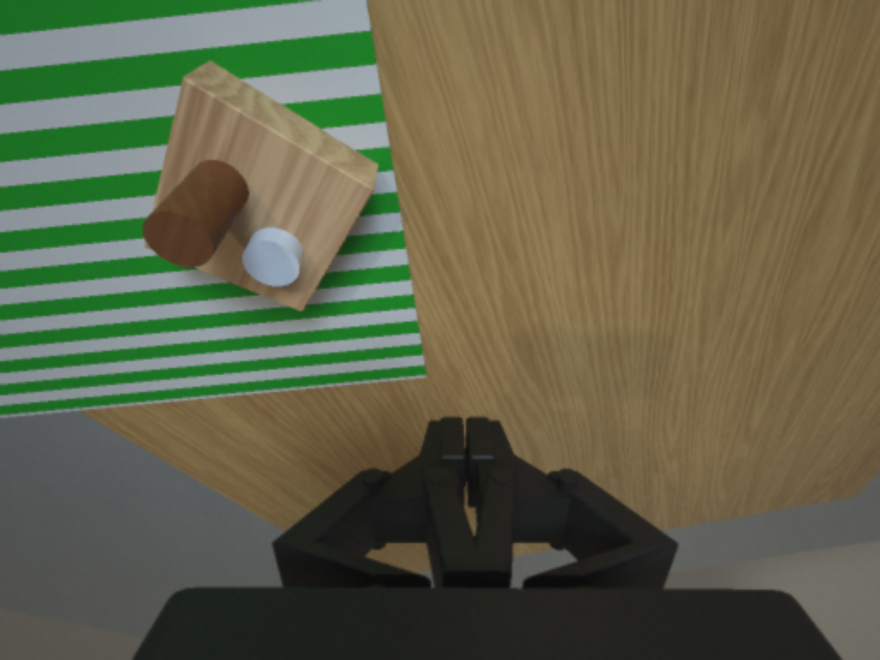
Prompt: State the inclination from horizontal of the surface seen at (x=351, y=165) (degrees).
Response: 89°

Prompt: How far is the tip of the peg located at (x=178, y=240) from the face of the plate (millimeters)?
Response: 32 millimetres

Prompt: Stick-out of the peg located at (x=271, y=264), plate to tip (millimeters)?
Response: 8 millimetres

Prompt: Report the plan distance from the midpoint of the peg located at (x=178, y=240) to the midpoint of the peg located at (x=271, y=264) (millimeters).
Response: 26 millimetres

